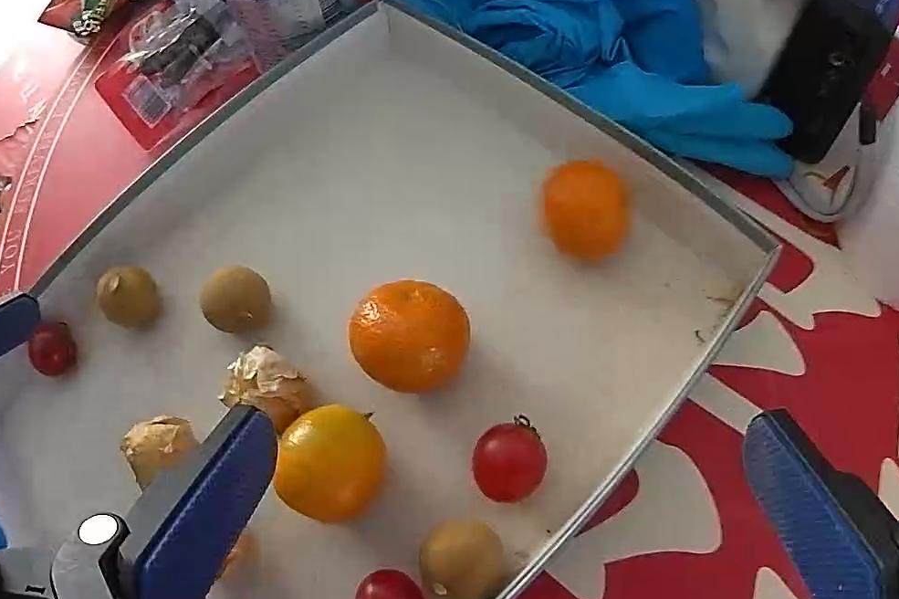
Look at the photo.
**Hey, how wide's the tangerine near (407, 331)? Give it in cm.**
3.7 cm

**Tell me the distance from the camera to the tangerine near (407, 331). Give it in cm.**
16.5 cm

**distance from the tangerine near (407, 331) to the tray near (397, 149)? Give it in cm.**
10.2 cm

